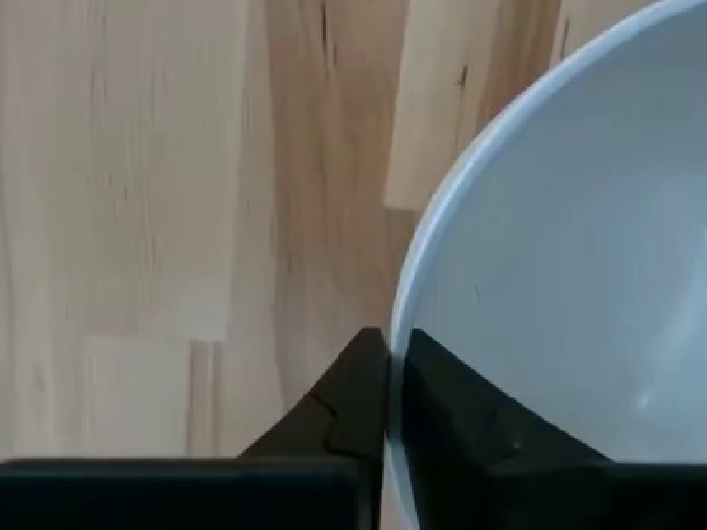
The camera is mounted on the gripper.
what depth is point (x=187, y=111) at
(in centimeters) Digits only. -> 15.3
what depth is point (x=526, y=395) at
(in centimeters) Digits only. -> 12.7
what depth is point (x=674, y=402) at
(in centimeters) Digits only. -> 13.7
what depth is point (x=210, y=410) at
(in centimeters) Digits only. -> 17.8
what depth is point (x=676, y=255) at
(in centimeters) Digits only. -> 12.8
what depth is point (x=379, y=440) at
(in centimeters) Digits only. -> 6.5
